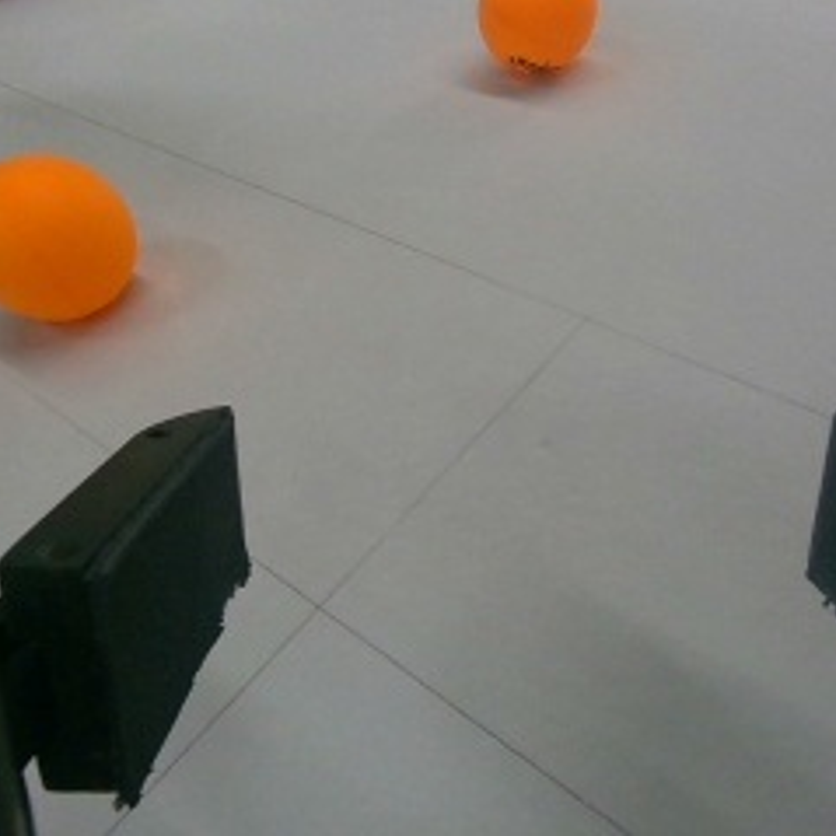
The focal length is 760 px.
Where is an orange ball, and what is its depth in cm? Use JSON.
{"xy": [43, 222], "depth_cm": 17.1}
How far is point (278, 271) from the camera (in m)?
0.20
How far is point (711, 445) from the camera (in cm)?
15.6
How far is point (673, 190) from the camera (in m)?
0.22
